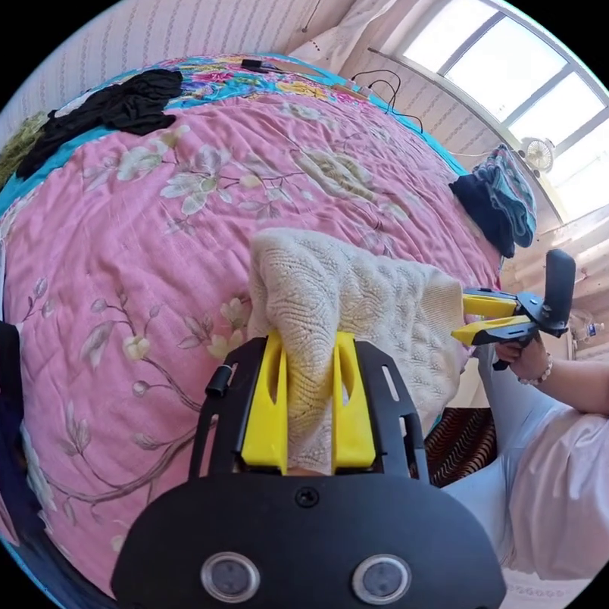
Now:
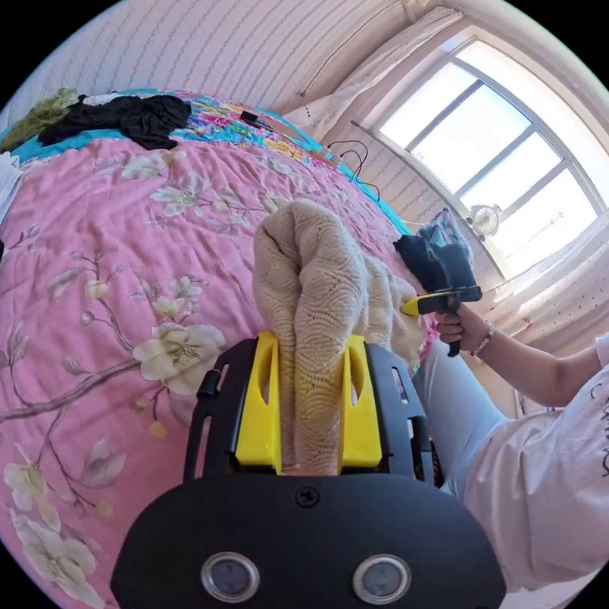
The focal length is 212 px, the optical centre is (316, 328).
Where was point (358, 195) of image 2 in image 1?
[400, 130]
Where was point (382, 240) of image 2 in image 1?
[438, 183]
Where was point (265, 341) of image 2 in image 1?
moved
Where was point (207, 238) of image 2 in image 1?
[244, 231]
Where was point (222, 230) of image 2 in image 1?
[260, 214]
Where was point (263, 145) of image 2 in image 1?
[278, 91]
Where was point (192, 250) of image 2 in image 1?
[232, 254]
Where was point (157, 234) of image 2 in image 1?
[183, 245]
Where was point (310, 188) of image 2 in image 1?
[347, 131]
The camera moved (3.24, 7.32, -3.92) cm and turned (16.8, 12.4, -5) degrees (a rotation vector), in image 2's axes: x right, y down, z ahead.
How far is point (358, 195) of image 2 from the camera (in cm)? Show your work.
Same point in image 1: (400, 130)
Lens distortion: too large to triangulate
Depth: about 79.7 cm
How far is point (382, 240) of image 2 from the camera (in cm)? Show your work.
Same point in image 1: (438, 183)
Lens distortion: too large to triangulate
Depth: about 65.5 cm
